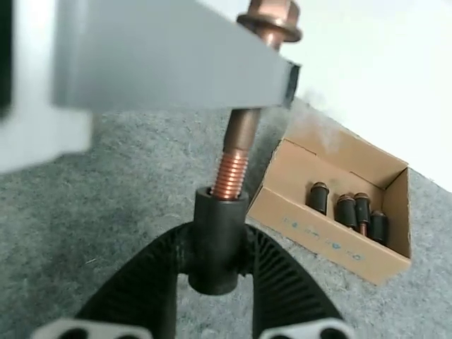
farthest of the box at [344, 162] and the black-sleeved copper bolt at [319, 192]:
box
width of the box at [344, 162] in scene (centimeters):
17
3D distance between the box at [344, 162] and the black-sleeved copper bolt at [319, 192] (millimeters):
80
